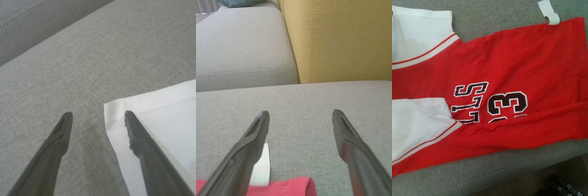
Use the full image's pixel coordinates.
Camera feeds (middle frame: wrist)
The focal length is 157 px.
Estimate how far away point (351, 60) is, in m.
0.44
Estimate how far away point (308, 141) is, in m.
0.23
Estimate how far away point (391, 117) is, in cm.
27.3
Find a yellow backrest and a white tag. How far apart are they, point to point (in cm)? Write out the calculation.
Yellow backrest: pixel (349, 23), depth ≈ 37.6 cm
White tag: pixel (261, 166), depth ≈ 19.6 cm
Difference across the image ≈ 32.0 cm
Depth difference = 37.6 - 19.6 = 18.0 cm
Straight-line distance = √(difference across the image² + depth difference²) = √(32.0² + 18.0²) = 36.7 cm
